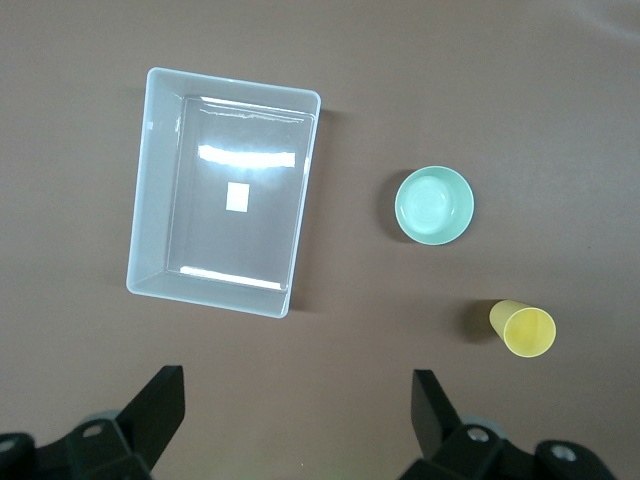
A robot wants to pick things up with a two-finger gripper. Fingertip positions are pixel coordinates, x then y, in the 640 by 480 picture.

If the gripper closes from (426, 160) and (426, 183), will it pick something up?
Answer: Yes

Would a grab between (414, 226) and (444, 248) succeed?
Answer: No

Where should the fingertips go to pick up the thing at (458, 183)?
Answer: [[432, 184], [434, 161]]

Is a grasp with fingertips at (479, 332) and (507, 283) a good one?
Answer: No

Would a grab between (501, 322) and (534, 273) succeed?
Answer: No

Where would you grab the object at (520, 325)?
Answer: [[497, 344], [532, 299]]

